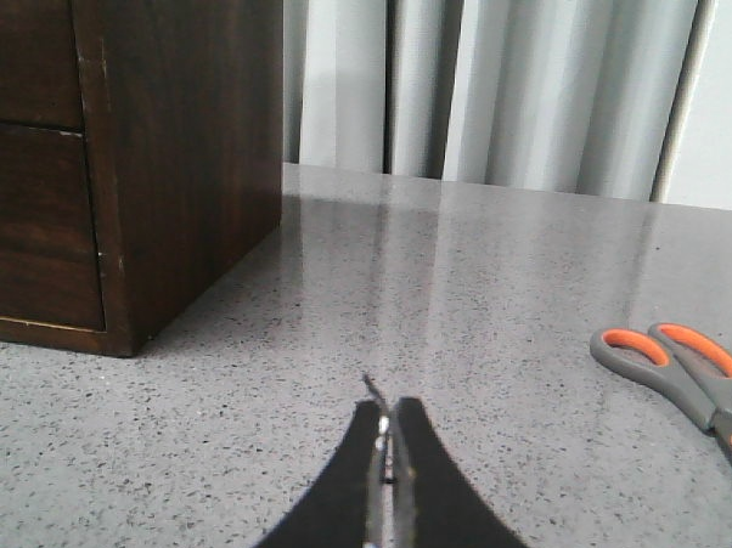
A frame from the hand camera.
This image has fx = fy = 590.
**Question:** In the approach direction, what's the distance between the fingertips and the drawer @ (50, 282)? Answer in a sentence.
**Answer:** Along where the gripper points, the separation between its tips and the drawer @ (50, 282) is 18 cm.

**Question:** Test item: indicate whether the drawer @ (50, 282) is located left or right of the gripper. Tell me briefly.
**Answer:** The drawer @ (50, 282) is positioned to the gripper's left.

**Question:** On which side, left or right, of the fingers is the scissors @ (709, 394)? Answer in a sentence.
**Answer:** In this image, the scissors @ (709, 394) sits on the gripper's right.

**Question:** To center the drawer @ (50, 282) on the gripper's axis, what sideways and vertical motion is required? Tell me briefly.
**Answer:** Shift 17 cm to the left and 4 cm down.

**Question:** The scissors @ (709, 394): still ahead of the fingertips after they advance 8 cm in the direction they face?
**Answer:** yes

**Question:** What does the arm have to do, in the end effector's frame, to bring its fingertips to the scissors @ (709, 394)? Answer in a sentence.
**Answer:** Move 16 cm to the right, 9 cm down and 17 cm forward.

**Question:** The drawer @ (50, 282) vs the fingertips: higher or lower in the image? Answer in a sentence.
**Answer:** The drawer @ (50, 282) is higher in the image.

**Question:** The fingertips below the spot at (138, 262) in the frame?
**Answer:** Yes.

